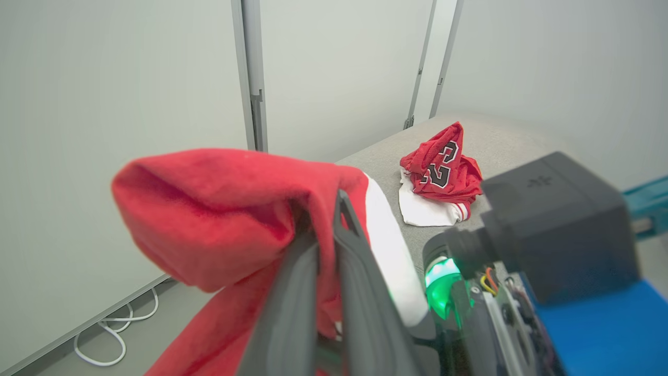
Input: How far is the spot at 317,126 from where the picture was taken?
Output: 0.946 metres.
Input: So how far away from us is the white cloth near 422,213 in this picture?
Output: 0.477 metres.
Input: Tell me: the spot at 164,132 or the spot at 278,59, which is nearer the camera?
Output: The spot at 164,132.
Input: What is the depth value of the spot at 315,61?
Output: 0.818 metres.
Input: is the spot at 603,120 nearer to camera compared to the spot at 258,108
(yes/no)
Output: No.
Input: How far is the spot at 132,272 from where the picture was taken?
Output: 0.595 metres.
